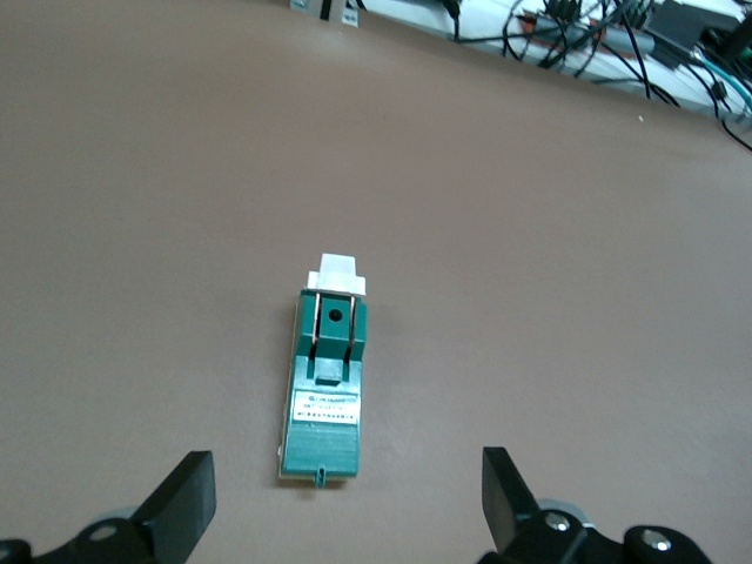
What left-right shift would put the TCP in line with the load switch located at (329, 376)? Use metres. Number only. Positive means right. -0.020
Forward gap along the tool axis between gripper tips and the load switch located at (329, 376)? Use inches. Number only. 4.2
